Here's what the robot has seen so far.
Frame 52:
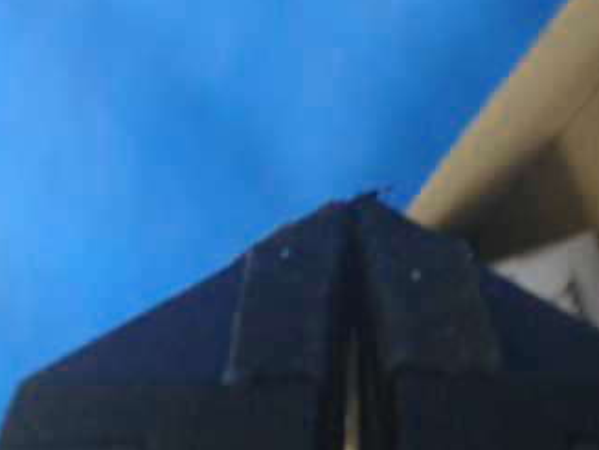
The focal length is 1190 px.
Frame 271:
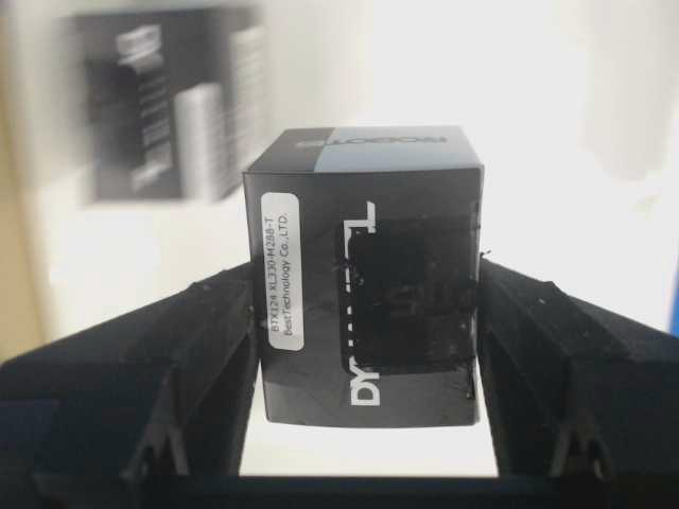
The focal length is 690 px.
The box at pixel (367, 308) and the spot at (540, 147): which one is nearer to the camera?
box at pixel (367, 308)
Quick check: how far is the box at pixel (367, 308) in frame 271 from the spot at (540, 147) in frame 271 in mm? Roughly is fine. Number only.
147
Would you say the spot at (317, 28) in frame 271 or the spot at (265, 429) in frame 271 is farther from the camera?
spot at (265, 429) in frame 271
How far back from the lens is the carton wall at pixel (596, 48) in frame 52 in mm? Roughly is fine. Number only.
320
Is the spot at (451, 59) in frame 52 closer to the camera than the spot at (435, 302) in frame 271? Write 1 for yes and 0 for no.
0
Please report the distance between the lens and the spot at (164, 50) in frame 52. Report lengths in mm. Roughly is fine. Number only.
447
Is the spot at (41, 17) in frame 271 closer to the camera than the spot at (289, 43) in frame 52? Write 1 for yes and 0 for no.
1
